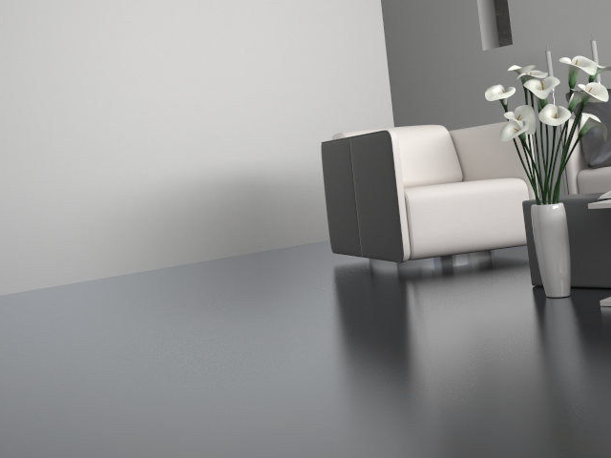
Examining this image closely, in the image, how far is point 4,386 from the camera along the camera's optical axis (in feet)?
7.41

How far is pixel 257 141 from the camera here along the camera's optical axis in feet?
18.9

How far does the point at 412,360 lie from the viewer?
2189 millimetres

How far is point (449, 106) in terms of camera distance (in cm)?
810

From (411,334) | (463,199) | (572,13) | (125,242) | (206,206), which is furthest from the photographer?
(572,13)

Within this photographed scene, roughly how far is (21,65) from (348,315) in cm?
265

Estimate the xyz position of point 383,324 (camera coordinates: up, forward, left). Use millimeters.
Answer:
(-293, 2703, -239)

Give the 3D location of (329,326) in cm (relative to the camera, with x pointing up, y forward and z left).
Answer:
(-31, 274, -7)

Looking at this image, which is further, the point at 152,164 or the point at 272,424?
the point at 152,164

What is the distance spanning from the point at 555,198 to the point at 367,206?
138 cm

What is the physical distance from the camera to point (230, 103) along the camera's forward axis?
5.61 metres

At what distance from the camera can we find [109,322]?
320cm

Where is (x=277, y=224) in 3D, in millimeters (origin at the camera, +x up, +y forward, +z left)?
(32, 5888, 197)

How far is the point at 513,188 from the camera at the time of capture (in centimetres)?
408

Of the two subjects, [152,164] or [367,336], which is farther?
[152,164]

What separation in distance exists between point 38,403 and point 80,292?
2290 mm

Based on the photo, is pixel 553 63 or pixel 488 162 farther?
pixel 553 63

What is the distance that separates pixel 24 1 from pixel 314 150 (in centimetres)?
242

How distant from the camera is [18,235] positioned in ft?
14.9

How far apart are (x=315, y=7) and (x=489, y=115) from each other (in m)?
2.35

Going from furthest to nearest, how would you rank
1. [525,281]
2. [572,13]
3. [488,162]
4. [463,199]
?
[572,13] > [488,162] > [463,199] > [525,281]

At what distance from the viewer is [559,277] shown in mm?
2913

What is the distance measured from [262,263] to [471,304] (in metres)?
2.16
